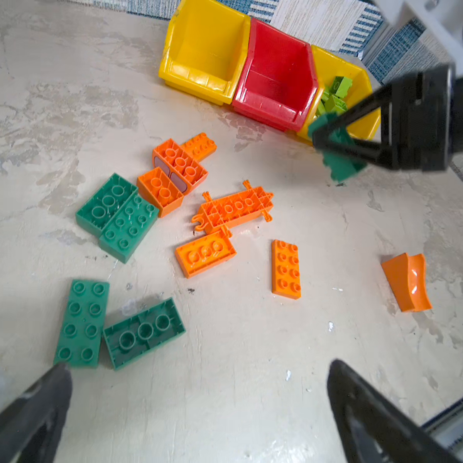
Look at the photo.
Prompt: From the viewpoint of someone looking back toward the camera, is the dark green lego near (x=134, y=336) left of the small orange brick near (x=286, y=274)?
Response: No.

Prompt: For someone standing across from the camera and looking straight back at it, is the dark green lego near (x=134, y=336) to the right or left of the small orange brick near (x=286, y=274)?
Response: Right.

